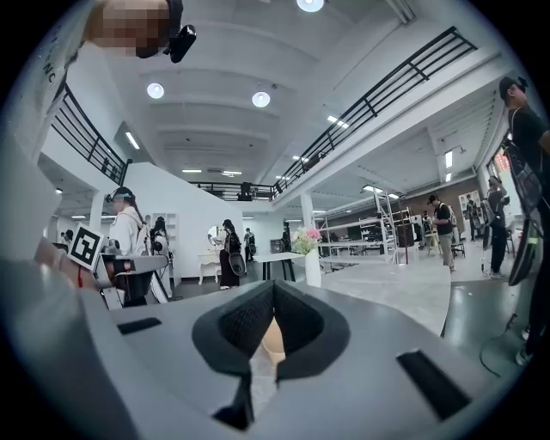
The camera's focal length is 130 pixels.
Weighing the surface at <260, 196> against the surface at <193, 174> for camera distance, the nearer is the surface at <260, 196>.
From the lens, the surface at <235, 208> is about 13.0 ft away.
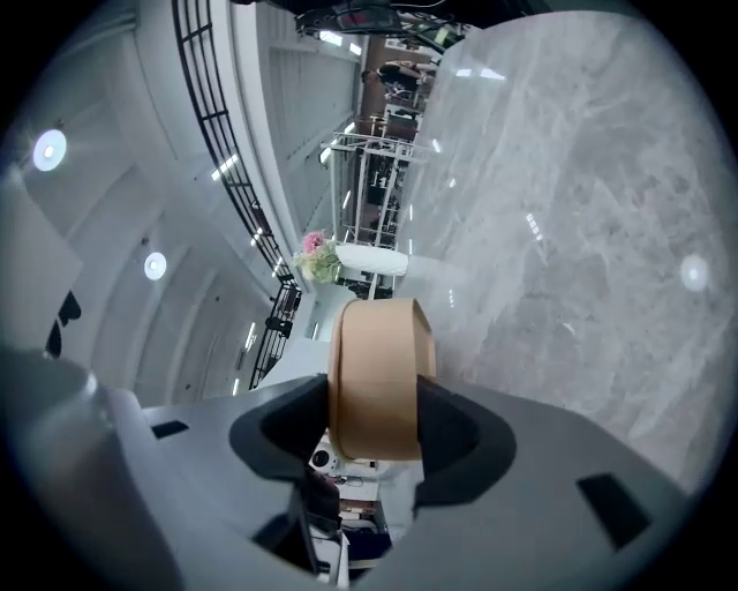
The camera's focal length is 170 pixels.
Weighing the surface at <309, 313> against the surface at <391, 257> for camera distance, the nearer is the surface at <391, 257>.
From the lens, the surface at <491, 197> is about 0.5 ft away.
